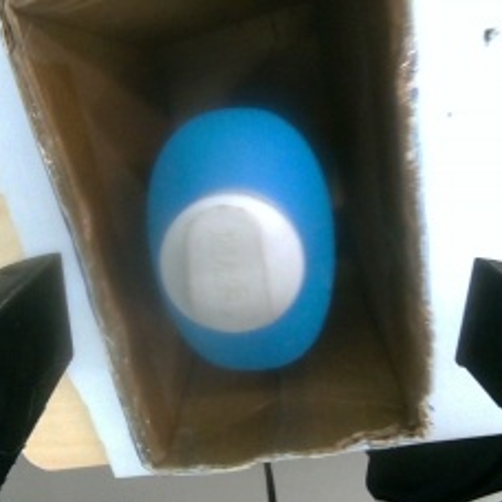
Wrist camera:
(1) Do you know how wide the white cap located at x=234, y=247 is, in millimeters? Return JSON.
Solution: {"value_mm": 31}
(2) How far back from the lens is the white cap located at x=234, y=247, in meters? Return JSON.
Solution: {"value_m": 0.099}
